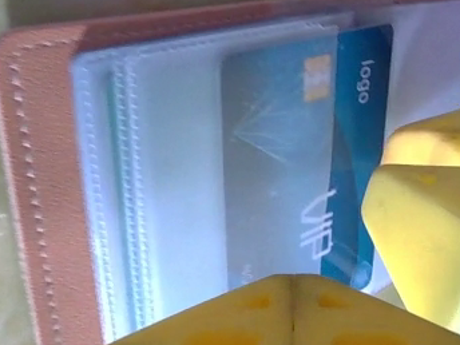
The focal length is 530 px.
what's the forward distance to the teal credit card @ (x=304, y=106) from the fingertips along the tool axis
I need it in cm. Tell me briefly. Answer: The teal credit card @ (x=304, y=106): 4.2 cm.
What lateral offset separates the teal credit card @ (x=304, y=106) from the gripper's fingertips? I need it in cm. Tell me briefly. Answer: For the teal credit card @ (x=304, y=106): 0.2 cm right.
How far vertically does the teal credit card @ (x=304, y=106) sit from the gripper's forward line, in the gripper's own frame? I need it in cm. Tell me briefly. Answer: About 1.1 cm up.
